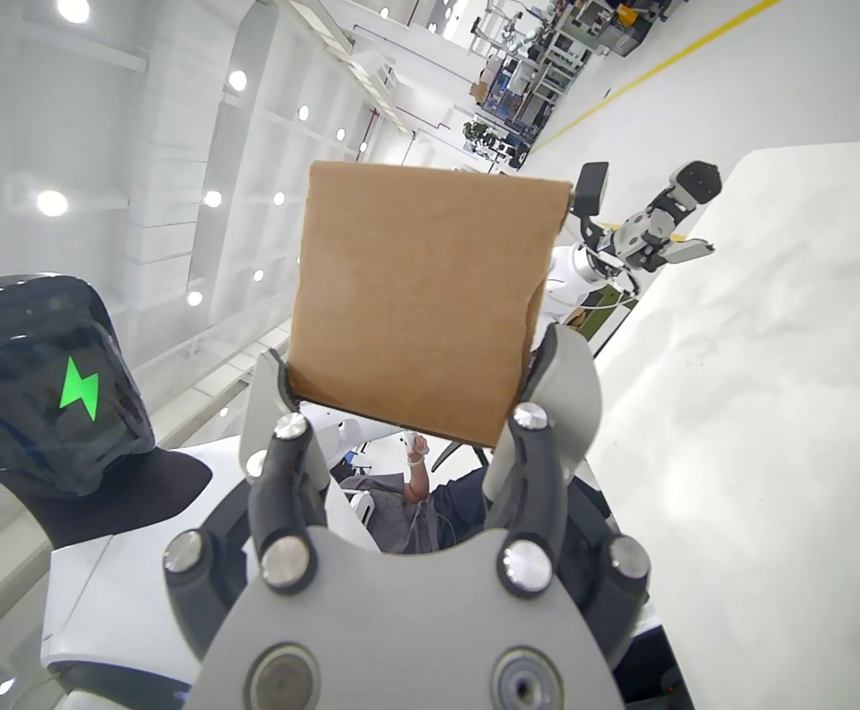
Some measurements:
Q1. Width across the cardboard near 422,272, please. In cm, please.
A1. 8.2cm

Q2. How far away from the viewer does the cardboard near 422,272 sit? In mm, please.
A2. 107mm

